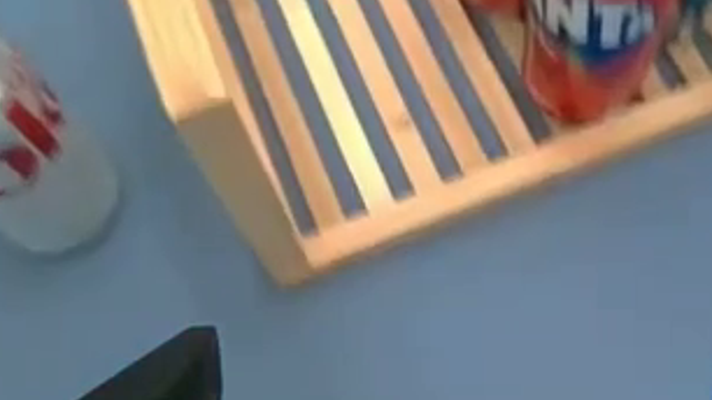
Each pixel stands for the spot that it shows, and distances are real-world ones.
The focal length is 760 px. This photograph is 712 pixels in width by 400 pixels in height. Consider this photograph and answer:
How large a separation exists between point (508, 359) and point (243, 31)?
0.766 feet

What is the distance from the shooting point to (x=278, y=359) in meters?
0.358

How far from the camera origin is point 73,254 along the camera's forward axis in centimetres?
39.5

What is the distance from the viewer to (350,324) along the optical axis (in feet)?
1.183

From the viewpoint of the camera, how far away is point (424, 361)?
1.144 feet

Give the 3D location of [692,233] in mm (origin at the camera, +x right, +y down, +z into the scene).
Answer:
(167, 17, 360)

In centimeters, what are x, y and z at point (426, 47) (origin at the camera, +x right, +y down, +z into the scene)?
(4.0, -8.2, 41.6)

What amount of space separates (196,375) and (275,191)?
0.201 metres

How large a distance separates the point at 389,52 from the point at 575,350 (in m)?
0.191

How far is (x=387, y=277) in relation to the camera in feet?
1.211

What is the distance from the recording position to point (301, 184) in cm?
38.9

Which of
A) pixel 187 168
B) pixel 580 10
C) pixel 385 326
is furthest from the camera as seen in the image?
pixel 187 168

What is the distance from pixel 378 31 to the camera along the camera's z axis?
16.95 inches

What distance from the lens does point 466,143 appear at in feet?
1.269

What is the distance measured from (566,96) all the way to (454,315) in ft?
0.390

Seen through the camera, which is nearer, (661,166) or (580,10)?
(580,10)

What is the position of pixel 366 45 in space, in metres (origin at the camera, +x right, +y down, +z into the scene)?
(0.007, -0.084, 0.421)

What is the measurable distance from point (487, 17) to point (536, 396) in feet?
0.691

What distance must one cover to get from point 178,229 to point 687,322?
0.256 metres

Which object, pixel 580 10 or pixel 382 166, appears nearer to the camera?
pixel 580 10

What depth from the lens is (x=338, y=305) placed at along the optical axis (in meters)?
0.366

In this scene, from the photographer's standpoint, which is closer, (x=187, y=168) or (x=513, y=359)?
(x=513, y=359)

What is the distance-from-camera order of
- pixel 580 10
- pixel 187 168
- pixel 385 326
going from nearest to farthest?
pixel 580 10 → pixel 385 326 → pixel 187 168
